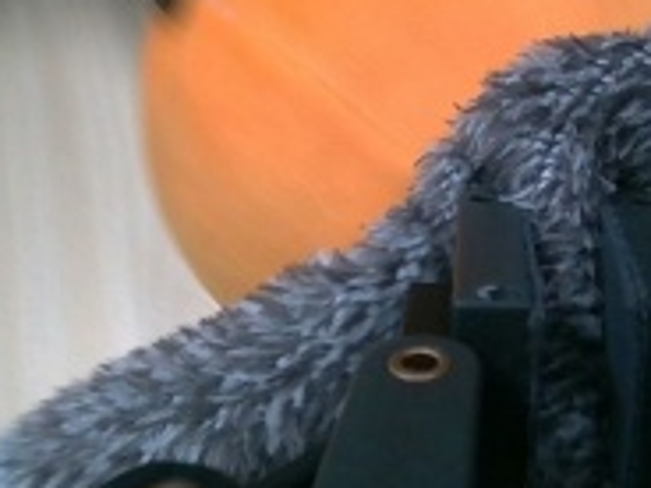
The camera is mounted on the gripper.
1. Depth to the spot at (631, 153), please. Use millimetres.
92
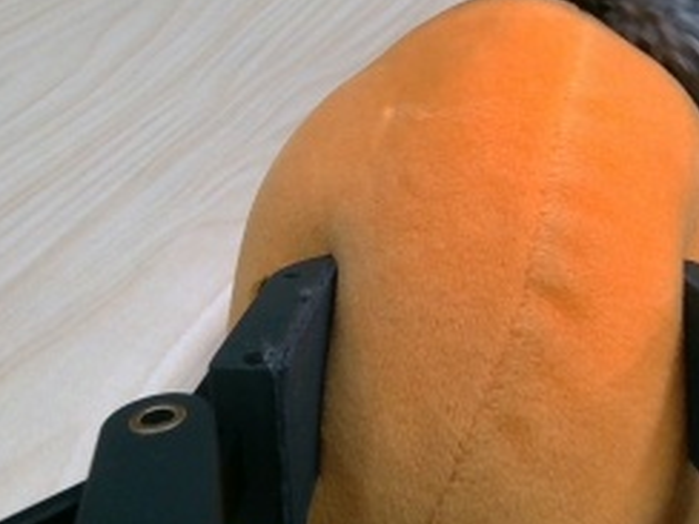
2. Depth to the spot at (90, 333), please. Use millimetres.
203
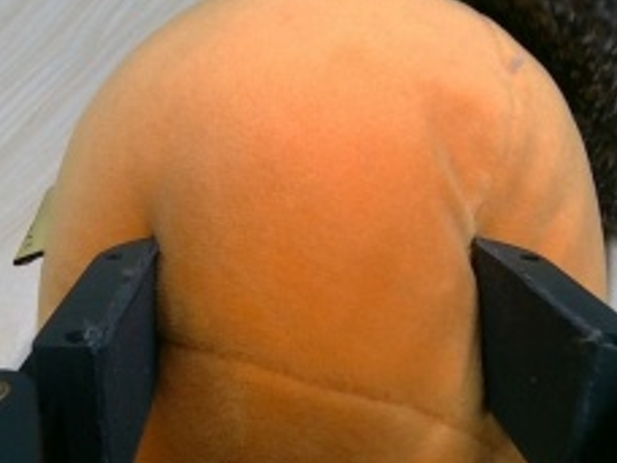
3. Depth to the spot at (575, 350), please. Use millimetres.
70
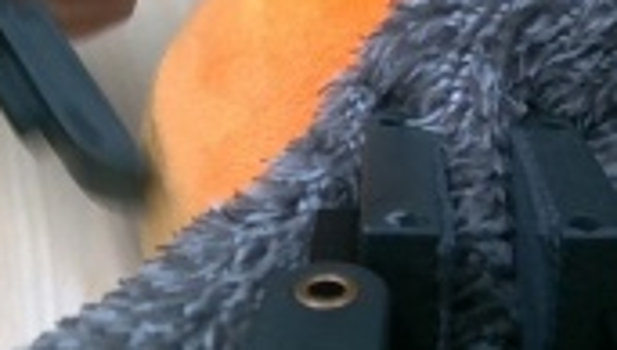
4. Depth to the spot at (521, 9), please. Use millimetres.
90
